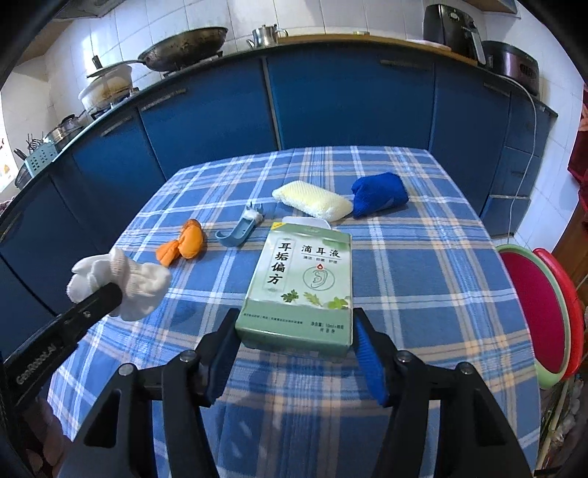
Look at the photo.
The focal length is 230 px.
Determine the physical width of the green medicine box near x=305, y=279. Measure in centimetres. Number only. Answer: 5.5
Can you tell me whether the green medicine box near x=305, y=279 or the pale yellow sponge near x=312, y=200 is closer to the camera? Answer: green medicine box
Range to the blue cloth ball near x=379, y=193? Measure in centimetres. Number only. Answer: 22.7
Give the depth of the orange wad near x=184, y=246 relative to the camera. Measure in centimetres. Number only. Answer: 22.6
